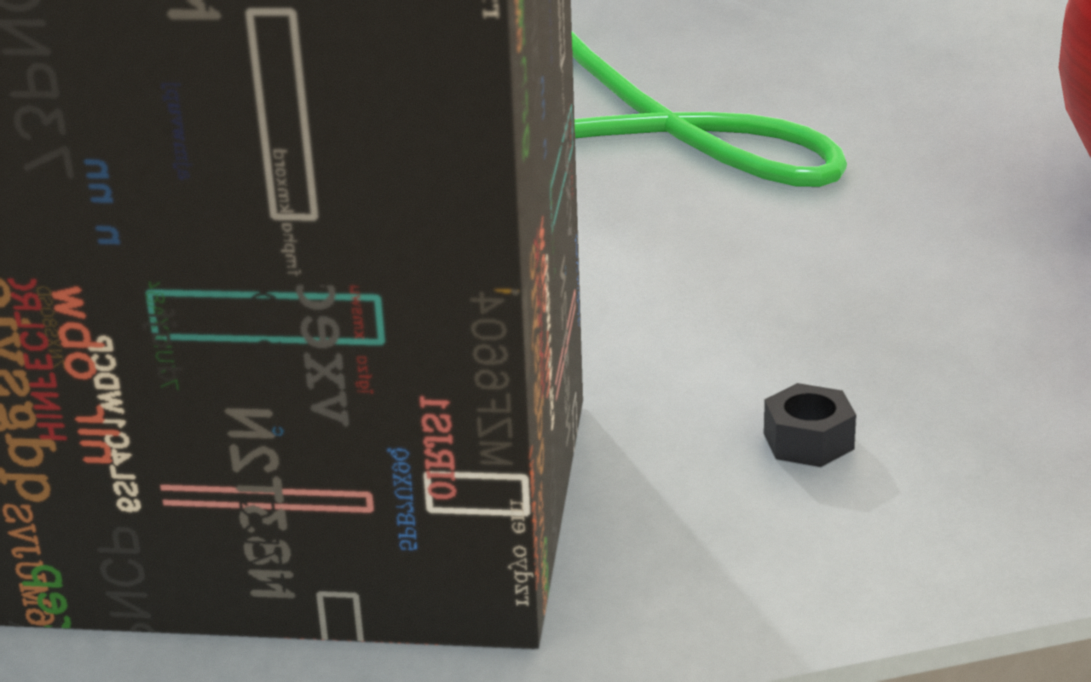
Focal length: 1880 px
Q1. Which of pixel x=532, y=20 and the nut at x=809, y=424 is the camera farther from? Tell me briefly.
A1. Probably the nut at x=809, y=424.

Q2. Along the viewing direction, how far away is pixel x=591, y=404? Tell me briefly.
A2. Around 12.2 in.

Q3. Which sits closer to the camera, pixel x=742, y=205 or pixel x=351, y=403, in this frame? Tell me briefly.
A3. I'd say pixel x=351, y=403.

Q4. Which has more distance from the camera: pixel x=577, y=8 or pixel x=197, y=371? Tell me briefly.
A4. Pixel x=577, y=8.

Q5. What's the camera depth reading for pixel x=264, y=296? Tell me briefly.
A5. The depth is 9.1 in.

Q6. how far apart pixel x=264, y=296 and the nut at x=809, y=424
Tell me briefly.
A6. 3.8 in or so.

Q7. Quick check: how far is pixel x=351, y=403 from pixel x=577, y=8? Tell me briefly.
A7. Looks like 10.0 in.

